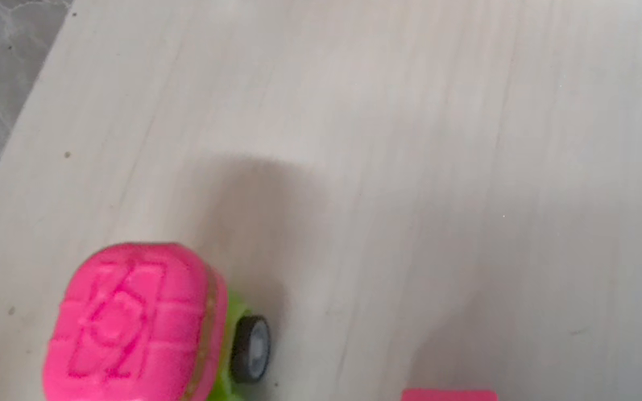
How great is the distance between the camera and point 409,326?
123 mm

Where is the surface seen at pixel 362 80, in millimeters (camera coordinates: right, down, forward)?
(12, -29, 141)

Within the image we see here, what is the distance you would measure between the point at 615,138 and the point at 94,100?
0.440 feet

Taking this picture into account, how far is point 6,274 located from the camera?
0.488 ft

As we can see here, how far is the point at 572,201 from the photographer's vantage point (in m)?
0.12

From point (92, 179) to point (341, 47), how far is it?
69 mm

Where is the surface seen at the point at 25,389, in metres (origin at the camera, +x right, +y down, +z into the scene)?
(-0.062, 0.038, 0.140)

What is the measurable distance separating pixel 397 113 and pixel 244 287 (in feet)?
0.18

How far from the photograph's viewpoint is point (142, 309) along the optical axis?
102mm

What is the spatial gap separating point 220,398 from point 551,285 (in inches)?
2.87

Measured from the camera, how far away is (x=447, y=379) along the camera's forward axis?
0.12 metres

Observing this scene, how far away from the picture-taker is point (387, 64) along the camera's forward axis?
0.14m

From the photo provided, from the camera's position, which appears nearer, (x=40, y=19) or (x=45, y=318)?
(x=45, y=318)

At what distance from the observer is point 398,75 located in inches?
5.49

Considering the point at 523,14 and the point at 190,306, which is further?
the point at 523,14

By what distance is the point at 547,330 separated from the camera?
4.52 inches

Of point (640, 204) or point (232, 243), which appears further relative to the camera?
point (232, 243)

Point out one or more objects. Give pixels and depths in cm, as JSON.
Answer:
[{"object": "pink drum", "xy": [147, 393], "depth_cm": 9.9}]
